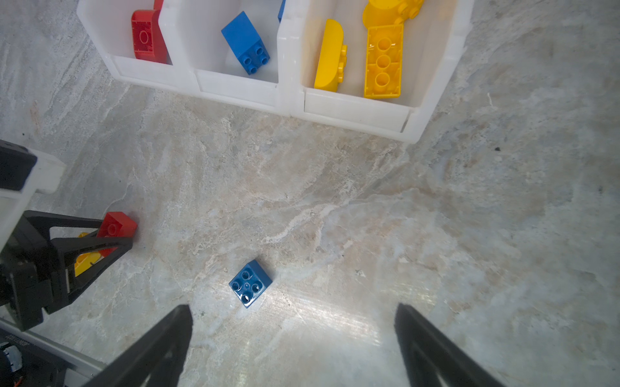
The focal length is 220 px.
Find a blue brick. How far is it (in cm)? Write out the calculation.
Pixel: (242, 36)
Endpoints: (233, 51), (259, 35)
Size in the image = √((259 - 233)² + (51 - 35)²) = 31 px
Real size ≈ 3.1 cm
Depth = focal length · real size / size in the image = 220 · 3.1 / 31 = 22.0 cm
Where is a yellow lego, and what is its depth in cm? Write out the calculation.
Pixel: (384, 46)
Endpoints: (366, 60), (401, 61)
Size in the image = √((401 - 366)² + (61 - 60)²) = 35 px
Real size ≈ 3.3 cm
Depth = focal length · real size / size in the image = 220 · 3.3 / 35 = 20.7 cm
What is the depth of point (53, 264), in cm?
20.3
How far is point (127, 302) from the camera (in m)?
0.289
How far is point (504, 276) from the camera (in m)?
0.193
